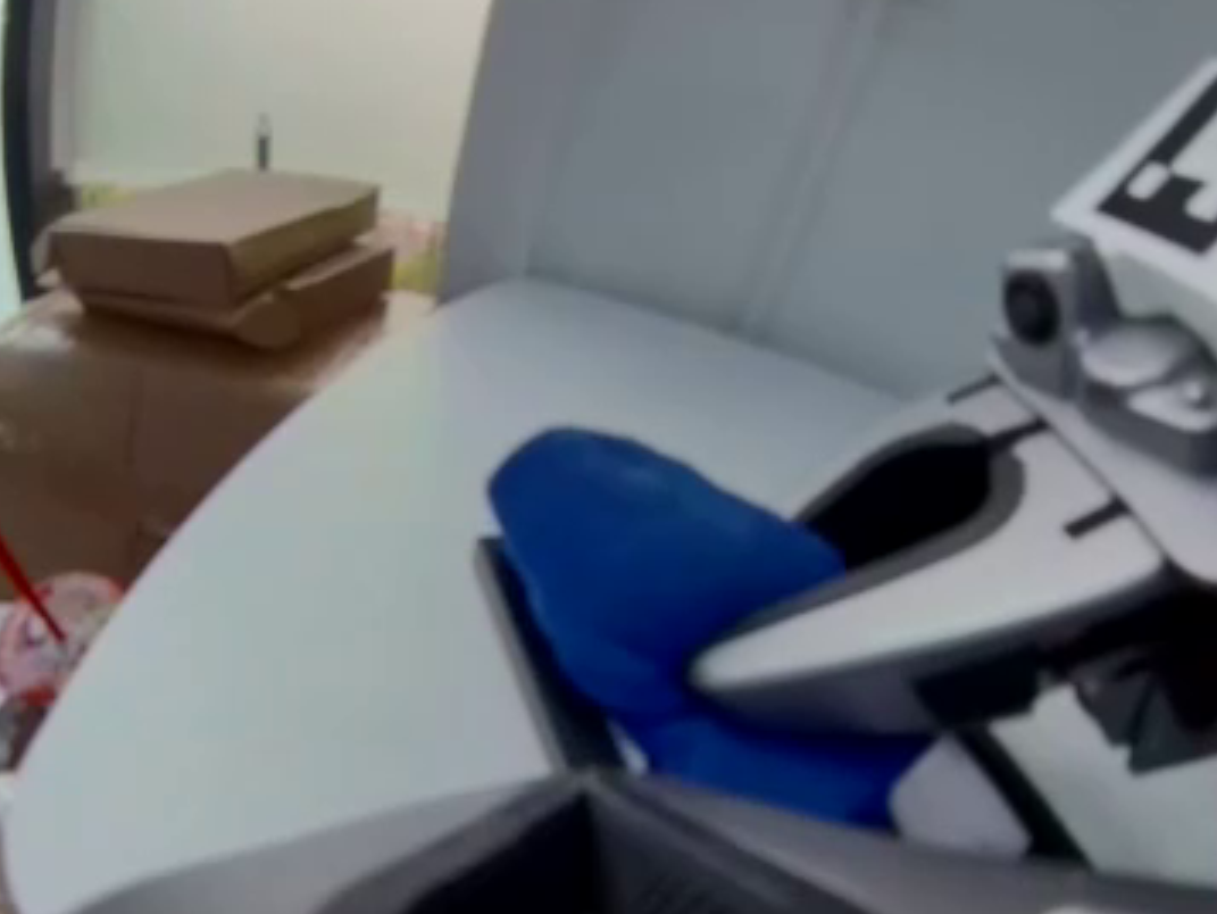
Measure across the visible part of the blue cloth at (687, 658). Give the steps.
Physical span ≈ 6.6 cm
Endpoints: (642, 744), (766, 508)
Span in the image = √((766 − 642)² + (744 − 508)²) = 267 px
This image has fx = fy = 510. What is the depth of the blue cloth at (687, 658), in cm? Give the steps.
Depth = focal length × physical span / span in the image = 510 × 6.6 / 267 = 12.6 cm
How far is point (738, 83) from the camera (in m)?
0.410
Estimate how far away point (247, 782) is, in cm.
10.0
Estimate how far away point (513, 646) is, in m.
0.145
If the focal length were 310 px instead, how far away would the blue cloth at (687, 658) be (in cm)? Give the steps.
Depth = focal length × physical span / span in the image = 310 × 6.6 / 267 = 7.7 cm
